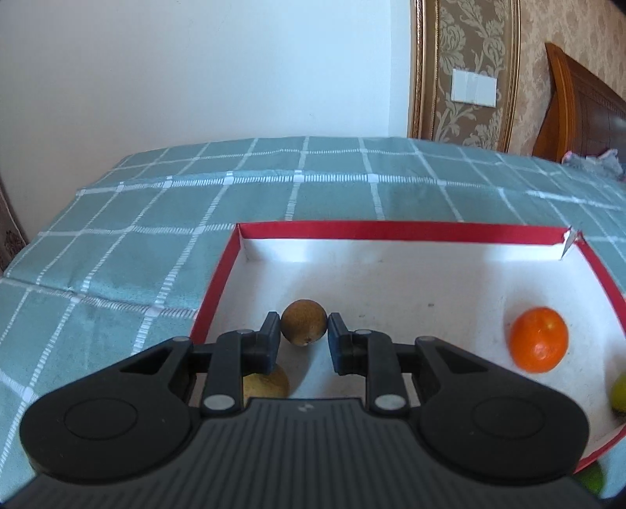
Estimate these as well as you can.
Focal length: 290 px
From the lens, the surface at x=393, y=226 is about 213 millimeters away.
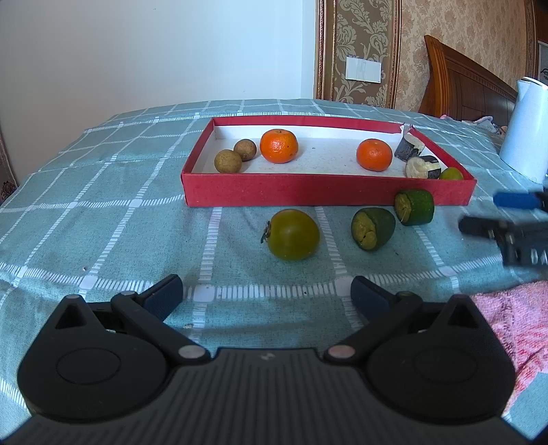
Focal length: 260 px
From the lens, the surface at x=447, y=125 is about 592 millimeters away.
